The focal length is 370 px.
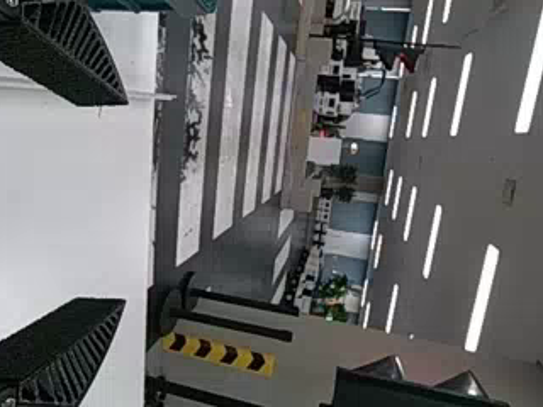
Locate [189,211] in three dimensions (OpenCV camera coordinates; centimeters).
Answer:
(-61.2, 5.6, 270.9)

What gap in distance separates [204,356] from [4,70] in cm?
245.3

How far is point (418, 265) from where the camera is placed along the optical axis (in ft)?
22.946

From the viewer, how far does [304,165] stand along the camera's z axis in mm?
7706

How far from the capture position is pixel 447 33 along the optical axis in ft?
23.838

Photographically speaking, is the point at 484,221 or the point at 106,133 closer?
the point at 106,133

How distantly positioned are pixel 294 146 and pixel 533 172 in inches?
166.51

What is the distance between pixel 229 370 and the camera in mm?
2531

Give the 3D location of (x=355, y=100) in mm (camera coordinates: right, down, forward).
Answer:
(2213, -2726, 9815)

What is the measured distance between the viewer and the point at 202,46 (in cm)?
252.9

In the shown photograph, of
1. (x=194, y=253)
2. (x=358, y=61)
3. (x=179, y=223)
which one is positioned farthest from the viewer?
(x=358, y=61)

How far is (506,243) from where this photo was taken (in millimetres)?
3634

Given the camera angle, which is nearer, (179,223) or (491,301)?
(179,223)

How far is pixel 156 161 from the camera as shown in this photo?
2.132 metres

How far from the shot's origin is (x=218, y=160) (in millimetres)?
3174

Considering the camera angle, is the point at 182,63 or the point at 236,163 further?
the point at 236,163

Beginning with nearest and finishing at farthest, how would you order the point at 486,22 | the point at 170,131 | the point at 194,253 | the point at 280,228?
the point at 170,131, the point at 194,253, the point at 486,22, the point at 280,228

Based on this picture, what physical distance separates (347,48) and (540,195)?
7.136 meters

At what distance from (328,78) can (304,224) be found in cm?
476.0

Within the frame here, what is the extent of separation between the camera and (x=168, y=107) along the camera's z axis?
217.8 centimetres

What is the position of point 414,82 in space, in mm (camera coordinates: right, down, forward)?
(4039, -3437, 10493)

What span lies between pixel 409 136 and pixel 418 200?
2.904 meters

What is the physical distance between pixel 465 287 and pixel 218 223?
3.148 metres
